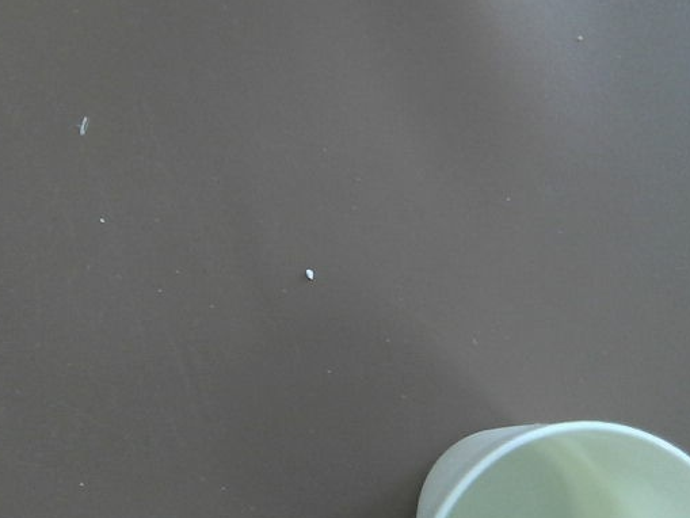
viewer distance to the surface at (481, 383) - 8.7 inches
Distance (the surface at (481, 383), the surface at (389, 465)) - 1.7 inches
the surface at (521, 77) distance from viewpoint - 9.4 inches
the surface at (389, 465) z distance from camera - 8.5 inches
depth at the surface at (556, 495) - 8.3 inches
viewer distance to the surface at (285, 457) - 8.5 inches
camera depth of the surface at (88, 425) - 8.6 inches
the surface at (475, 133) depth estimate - 9.2 inches
